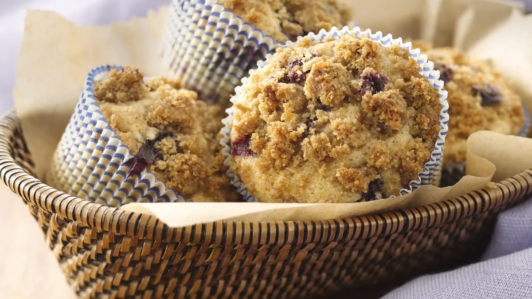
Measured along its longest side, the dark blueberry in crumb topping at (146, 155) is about 1.9 cm.
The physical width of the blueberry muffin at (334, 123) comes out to 6.4 cm.
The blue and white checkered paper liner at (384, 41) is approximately 7.1 cm in width.
